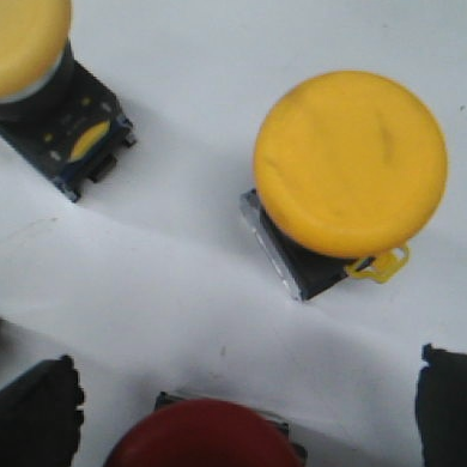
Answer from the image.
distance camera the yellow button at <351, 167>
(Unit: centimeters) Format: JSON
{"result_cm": 11.4}

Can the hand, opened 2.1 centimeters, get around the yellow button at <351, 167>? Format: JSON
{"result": false}

